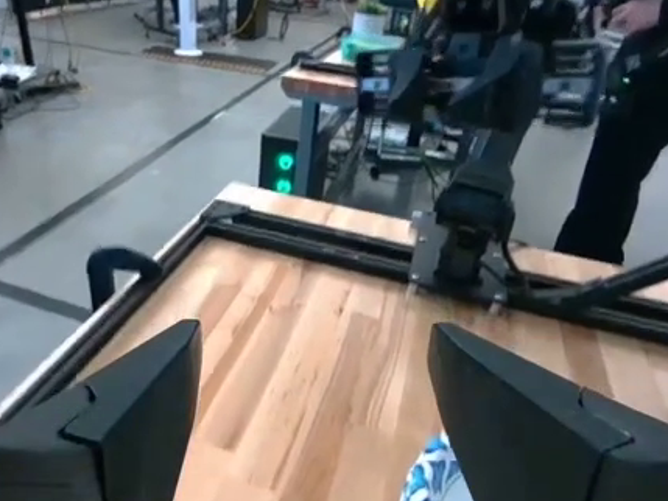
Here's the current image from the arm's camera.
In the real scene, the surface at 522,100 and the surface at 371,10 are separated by 190 centimeters, point to point.
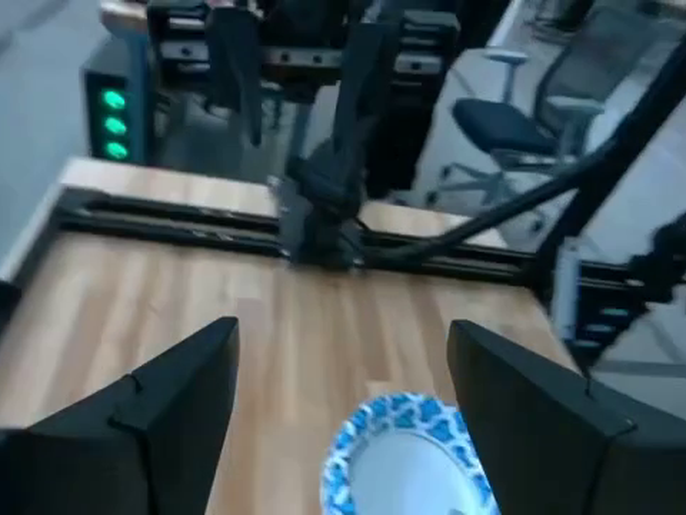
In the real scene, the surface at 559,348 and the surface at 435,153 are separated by 251 centimeters, point to point.
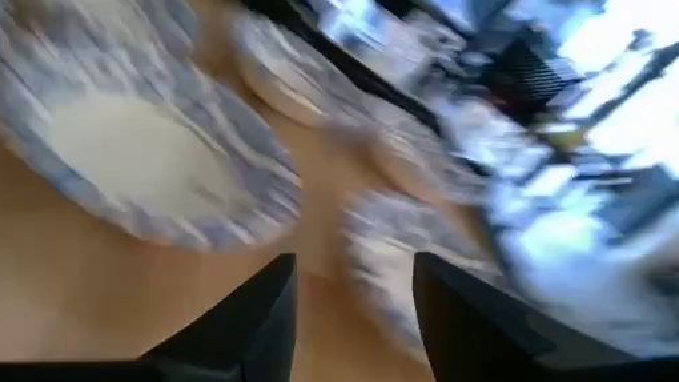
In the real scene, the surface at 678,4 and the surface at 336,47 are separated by 231 centimeters, point to point.
